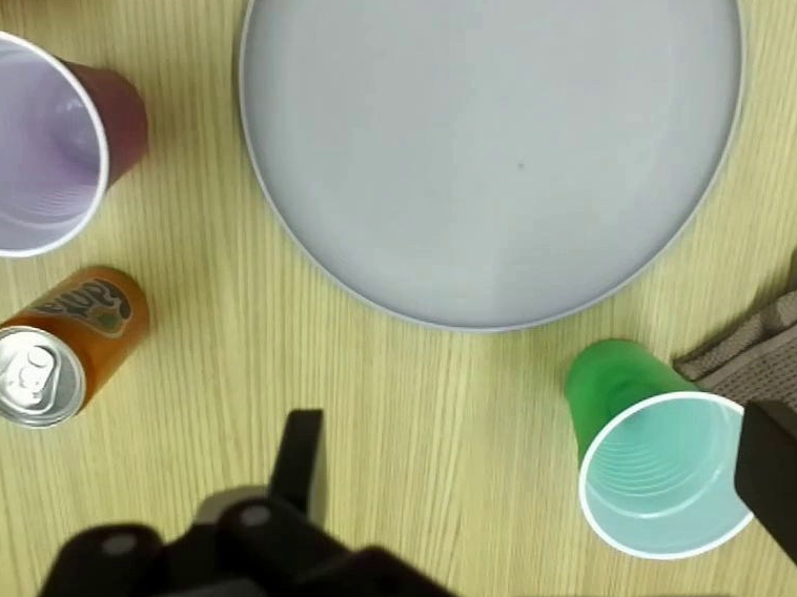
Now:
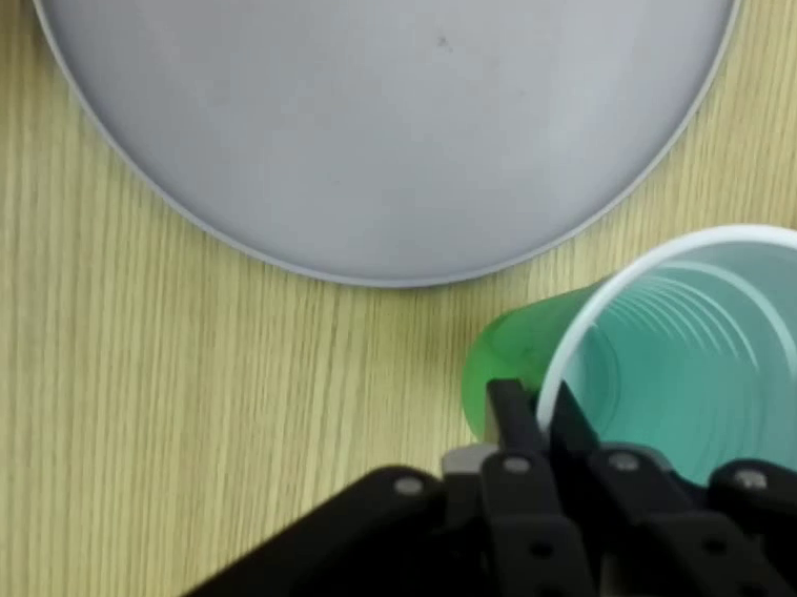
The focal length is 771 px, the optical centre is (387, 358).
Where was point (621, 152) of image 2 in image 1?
[647, 232]
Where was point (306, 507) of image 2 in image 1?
[433, 458]
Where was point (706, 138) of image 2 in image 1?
[711, 215]
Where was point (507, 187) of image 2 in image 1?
[565, 258]
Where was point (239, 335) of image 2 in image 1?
[387, 359]
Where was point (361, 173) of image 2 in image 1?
[465, 255]
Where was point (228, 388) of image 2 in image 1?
[381, 391]
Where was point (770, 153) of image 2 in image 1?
[759, 222]
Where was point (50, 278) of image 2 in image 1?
[268, 329]
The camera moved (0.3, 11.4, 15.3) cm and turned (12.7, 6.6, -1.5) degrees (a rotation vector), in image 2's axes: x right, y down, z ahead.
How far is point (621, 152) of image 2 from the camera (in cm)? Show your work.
Match in image 1: (647, 232)
Lens distortion: small
Corrected for the turn = (647, 232) rotated by (-12.7, -6.6, 1.5) degrees = (550, 411)
Shift in y = 411 - 152 = 259 px
Pixels from centre = 411 - 358 = 53 px
Depth = (focal length · move down - pixels from centre · move ahead) / shift = (771 · 11.4 - 53 · 15.3) / 259 = (8789.4 - 810.9) / 259 = 7978.5 / 259 = 30.8 cm
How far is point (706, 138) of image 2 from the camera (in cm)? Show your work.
Match in image 1: (711, 215)
Lens distortion: small
Corrected for the turn = (711, 215) rotated by (-12.7, -6.6, 1.5) degrees = (608, 397)
Shift in y = 397 - 138 = 259 px
Pixels from centre = 397 - 358 = 39 px
Depth = (focal length · move down - pixels from centre · move ahead) / shift = (771 · 11.4 - 39 · 15.3) / 259 = (8789.4 - 596.7) / 259 = 8192.7 / 259 = 31.6 cm
